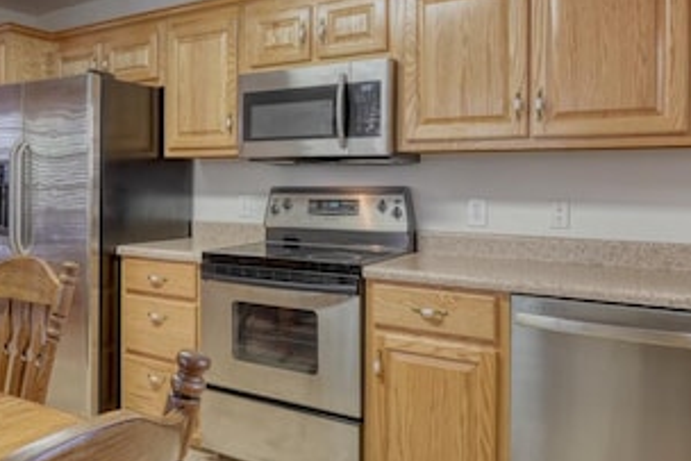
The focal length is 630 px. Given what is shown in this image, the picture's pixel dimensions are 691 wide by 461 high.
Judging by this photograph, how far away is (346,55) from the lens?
269 cm

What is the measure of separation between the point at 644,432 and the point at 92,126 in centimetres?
240

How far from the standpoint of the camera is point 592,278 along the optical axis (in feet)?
7.39

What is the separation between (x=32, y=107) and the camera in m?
2.93

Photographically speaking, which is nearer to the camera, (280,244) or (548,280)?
(548,280)

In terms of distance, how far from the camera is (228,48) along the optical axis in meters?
2.93

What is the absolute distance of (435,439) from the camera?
232cm

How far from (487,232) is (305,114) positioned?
91 cm

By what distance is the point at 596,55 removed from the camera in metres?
2.31

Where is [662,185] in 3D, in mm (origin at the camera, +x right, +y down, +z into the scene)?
(1119, -181, 2526)

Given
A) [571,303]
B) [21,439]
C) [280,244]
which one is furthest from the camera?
[280,244]

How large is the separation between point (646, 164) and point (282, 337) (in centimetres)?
151

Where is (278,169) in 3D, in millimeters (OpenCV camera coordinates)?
(-362, -322, 3195)

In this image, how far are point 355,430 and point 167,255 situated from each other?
109 cm

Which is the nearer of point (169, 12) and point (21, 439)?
point (21, 439)

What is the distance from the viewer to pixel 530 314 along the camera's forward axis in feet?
7.03

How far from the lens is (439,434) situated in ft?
7.60

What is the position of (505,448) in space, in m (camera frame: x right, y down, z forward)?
(0.49, 0.70, 2.24)

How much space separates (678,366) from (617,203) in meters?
0.78

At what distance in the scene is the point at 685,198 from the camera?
2499 mm

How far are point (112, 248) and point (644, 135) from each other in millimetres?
2216

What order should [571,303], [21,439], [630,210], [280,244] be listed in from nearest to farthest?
[21,439]
[571,303]
[630,210]
[280,244]
